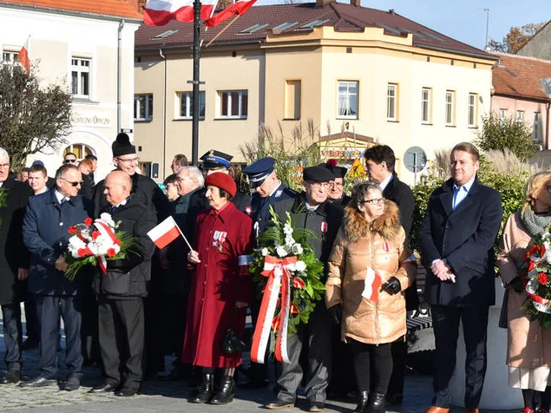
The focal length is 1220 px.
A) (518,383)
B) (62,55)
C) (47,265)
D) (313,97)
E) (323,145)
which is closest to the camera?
(518,383)

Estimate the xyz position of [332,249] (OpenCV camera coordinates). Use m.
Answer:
(0.45, 0.34, 9.68)

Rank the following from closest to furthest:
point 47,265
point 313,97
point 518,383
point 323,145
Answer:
point 518,383, point 47,265, point 323,145, point 313,97

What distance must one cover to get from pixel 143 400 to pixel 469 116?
165ft

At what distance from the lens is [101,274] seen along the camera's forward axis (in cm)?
1055

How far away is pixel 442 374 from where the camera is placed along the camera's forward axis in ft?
30.7

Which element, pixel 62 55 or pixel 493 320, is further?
pixel 62 55

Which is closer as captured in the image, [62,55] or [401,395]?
[401,395]

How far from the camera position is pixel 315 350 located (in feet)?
32.8

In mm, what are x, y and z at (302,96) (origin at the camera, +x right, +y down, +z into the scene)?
(1183, -4818, 53642)

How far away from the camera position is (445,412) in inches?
368

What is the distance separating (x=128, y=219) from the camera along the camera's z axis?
1064cm

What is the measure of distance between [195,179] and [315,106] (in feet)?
137

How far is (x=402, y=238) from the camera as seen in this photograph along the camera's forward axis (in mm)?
9455

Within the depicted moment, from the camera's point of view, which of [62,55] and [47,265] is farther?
[62,55]

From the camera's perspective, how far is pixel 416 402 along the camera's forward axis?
10344 millimetres

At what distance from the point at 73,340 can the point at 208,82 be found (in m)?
46.5

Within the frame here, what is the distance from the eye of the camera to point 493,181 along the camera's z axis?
13053 millimetres

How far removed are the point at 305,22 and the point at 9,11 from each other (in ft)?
58.5

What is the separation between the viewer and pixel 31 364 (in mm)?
12447

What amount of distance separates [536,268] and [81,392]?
4314 mm

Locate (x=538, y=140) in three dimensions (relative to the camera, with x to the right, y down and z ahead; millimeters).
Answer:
(14223, -3553, 65392)

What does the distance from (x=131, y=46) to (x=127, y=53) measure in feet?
1.45
